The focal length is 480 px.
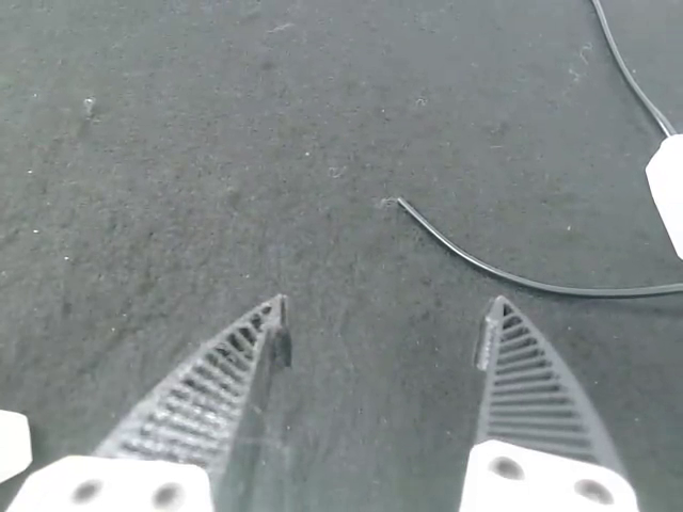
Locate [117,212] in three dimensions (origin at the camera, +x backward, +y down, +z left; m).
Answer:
(-0.234, -0.017, 0.104)

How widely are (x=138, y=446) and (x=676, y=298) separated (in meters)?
0.197

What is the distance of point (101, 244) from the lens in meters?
0.225

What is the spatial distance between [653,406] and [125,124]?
0.273 metres

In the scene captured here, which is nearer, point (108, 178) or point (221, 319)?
point (221, 319)

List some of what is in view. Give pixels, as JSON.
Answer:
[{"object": "thin black wire", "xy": [480, 268]}]

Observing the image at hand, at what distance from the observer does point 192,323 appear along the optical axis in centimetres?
20.2

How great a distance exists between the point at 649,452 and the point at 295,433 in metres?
0.122

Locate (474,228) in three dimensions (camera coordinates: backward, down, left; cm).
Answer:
(-21.3, -0.9, -6.1)

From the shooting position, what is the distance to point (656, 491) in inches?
6.20

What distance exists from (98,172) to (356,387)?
0.170m

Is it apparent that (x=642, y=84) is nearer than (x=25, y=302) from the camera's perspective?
No

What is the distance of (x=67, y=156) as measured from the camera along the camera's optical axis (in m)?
0.254

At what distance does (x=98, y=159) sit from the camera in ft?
0.825

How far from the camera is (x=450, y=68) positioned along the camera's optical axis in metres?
0.263

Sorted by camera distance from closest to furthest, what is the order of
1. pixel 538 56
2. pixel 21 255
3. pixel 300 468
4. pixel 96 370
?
pixel 300 468, pixel 96 370, pixel 21 255, pixel 538 56

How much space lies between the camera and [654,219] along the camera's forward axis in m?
0.207

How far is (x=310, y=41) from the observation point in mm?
284
